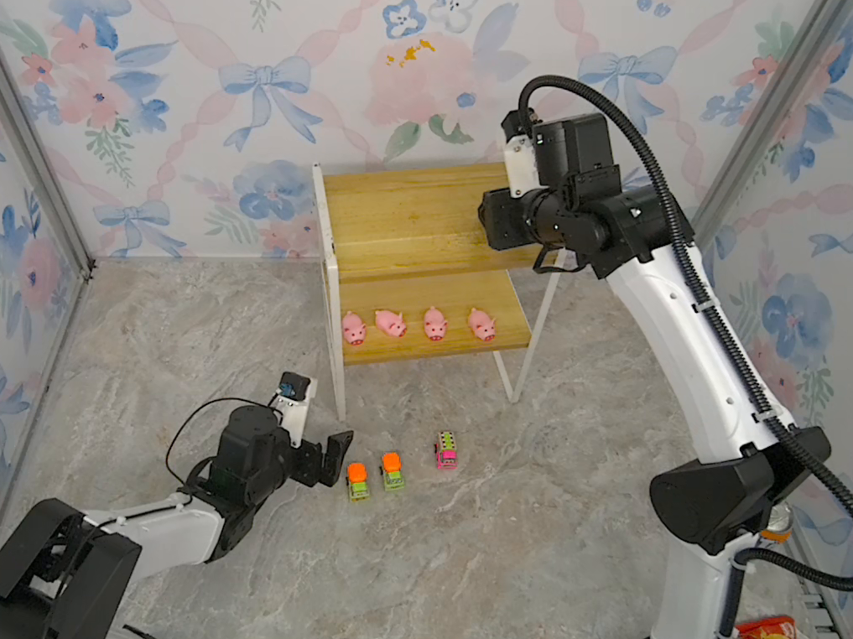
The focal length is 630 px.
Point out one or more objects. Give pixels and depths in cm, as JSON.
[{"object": "pink green toy truck", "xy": [448, 459], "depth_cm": 93.9}, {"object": "pink toy pig", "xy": [481, 324], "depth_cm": 89.7}, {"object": "white frame wooden shelf", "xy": [413, 275], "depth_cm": 76.8}]
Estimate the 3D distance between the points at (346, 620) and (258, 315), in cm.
54.3
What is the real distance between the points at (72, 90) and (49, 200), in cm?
21.6
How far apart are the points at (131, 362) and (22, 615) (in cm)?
66.0
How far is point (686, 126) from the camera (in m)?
1.031
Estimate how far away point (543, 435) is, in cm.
99.4
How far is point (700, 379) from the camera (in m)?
0.504
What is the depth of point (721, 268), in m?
1.156
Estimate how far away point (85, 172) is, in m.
1.099
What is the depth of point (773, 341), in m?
1.003
